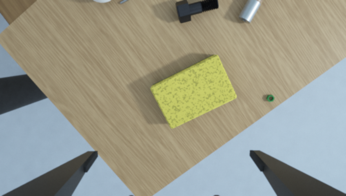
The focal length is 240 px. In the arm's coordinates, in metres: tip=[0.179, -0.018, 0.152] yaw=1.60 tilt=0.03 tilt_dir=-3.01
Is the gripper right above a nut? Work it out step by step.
Nut: at (271, 99)
Where the gripper would land: (173, 101)
Error right in the image ≈ 0.148 m
Error up in the image ≈ -0.003 m
Image right, in the arm's axes = (cos(yaw), sin(yaw)) = (cos(1.60), sin(1.60)) = (-0.029, 1.000)
Image up, in the arm's axes = (-sin(yaw), cos(yaw)) = (-1.000, -0.029)
Move = error right * image right + error up * image up = 0.148 * (-0.029, 1.000) + (-0.003) * (-1.000, -0.029) = (-0.001, 0.148) m
Target = tip + move = (0.179, -0.018) + (-0.001, 0.148) = (0.178, 0.130) m
Length of the move = sqrt((-0.001)^2 + 0.148^2) = 0.148 m
Lined up (within 0.02 m)? 0.148 >= 0.02, so no
